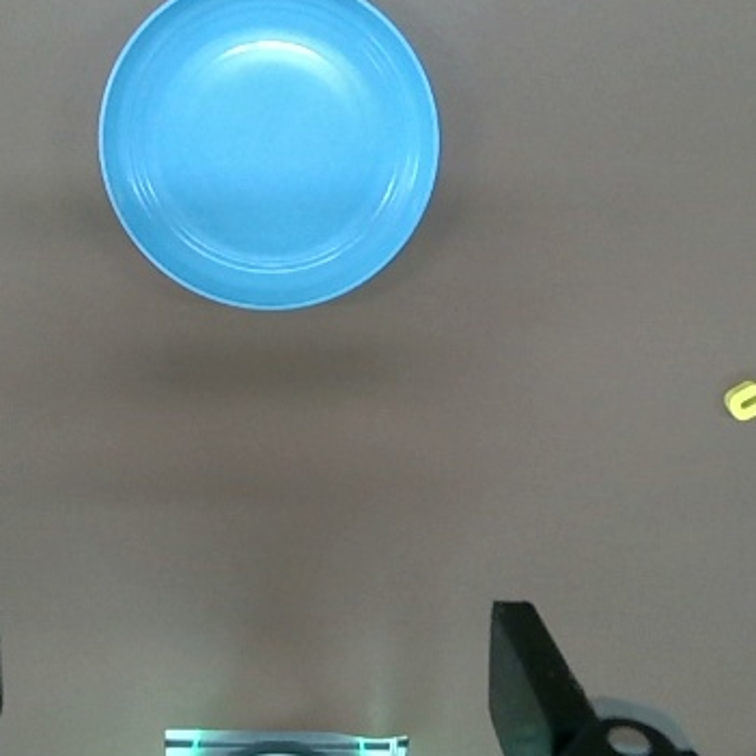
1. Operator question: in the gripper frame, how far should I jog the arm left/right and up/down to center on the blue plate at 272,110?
6 mm to the left; 148 mm up
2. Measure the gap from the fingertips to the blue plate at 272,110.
377 mm
